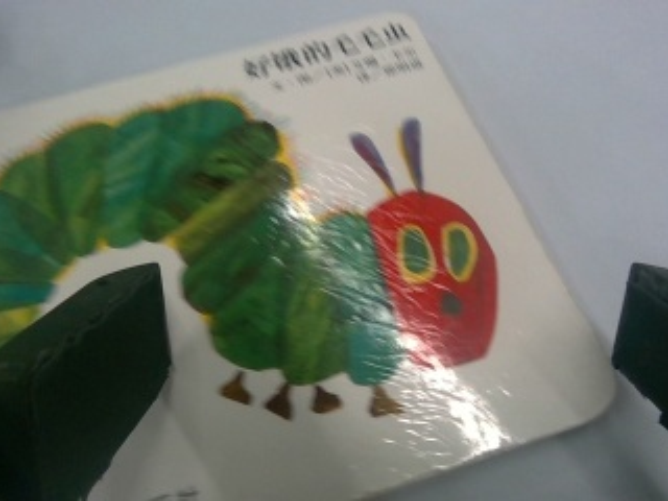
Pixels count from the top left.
What's the camera's distance to the point at <397, 410> in centimetres? Answer in a sentence.
The estimated depth of the point at <397, 410> from the camera is 9.5 cm.
Say how far the point at <598, 168> is from the point at <566, 447>. Use centimetres. Answer in a sentence.
Measured point to point, the point at <598, 168> and the point at <566, 447> are 7.2 cm apart.
quick q: the point at <418, 101> under 6 cm from the cam?
no
Range to the point at <598, 168> in centimetres? Answer in a sentence.
The point at <598, 168> is at a depth of 11.9 cm.
Depth to the point at <566, 447>, please. Use centimetres. Answer in a sentence.
The camera sees the point at <566, 447> at a depth of 9.2 cm.
